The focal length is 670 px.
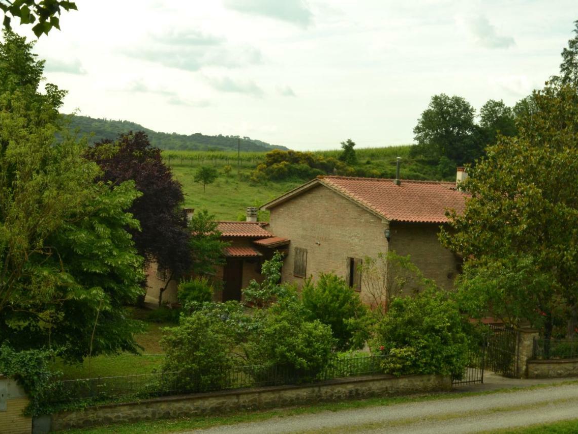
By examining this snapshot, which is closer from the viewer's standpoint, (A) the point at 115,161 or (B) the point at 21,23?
(B) the point at 21,23

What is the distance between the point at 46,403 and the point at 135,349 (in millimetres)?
5283

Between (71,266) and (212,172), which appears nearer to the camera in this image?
(71,266)

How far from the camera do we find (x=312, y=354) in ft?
50.1

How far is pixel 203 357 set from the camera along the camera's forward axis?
47.0ft

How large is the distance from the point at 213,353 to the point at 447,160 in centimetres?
6813

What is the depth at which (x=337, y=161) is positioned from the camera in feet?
247

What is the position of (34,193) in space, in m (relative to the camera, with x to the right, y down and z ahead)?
(-5.63, -0.53, 14.86)

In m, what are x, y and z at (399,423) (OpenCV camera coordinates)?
(2.38, 4.43, 14.34)

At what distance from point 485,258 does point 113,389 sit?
1245cm

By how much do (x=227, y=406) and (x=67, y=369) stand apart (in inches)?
265

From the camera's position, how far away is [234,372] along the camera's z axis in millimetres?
15007

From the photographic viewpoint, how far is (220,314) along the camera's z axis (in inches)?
648

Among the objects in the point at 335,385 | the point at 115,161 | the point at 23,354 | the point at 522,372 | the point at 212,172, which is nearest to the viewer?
the point at 23,354

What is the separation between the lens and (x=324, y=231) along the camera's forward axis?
30.4 meters

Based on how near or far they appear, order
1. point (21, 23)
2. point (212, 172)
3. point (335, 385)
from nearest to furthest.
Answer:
point (21, 23), point (335, 385), point (212, 172)

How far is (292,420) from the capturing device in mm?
14344

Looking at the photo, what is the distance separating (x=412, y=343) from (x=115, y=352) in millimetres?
7689

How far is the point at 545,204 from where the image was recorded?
2034 centimetres

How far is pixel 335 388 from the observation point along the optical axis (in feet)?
52.0

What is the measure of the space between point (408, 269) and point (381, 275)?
2281mm

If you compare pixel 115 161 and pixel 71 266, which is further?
pixel 115 161

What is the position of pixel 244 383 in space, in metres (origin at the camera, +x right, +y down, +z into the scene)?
(-1.00, 3.78, 15.21)
